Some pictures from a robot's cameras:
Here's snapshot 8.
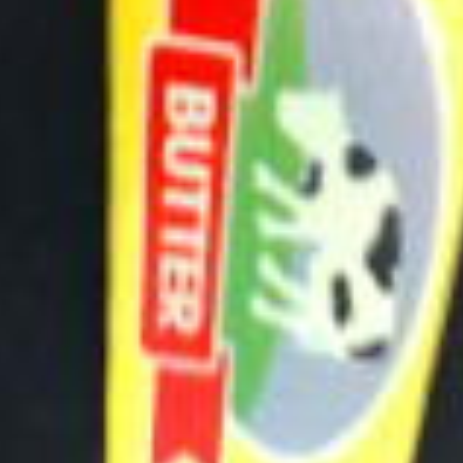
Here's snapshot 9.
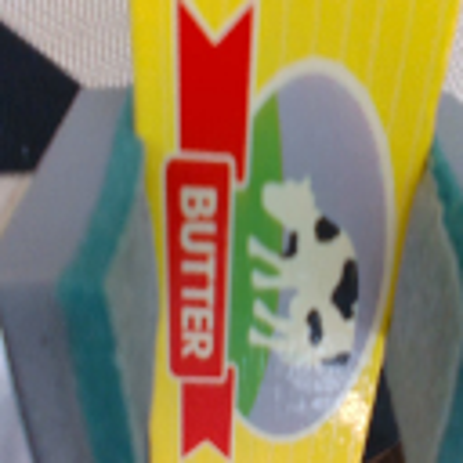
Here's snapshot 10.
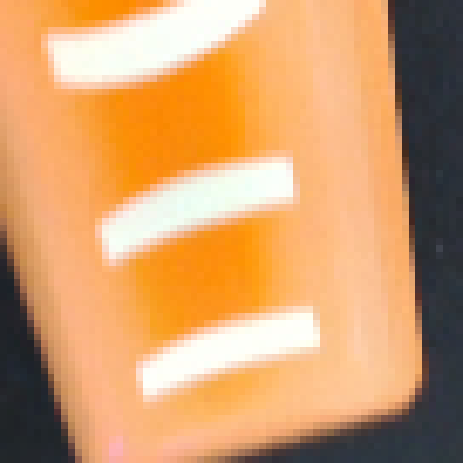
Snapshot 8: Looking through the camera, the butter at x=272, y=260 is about 75 millimeters away.
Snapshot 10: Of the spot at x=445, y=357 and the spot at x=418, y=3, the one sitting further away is the spot at x=445, y=357.
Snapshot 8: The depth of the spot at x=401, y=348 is 77 millimeters.
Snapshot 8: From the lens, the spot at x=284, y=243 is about 73 millimeters away.
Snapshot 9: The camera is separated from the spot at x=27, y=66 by 177 millimeters.
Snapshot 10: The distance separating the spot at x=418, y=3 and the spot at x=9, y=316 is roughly 65 millimeters.
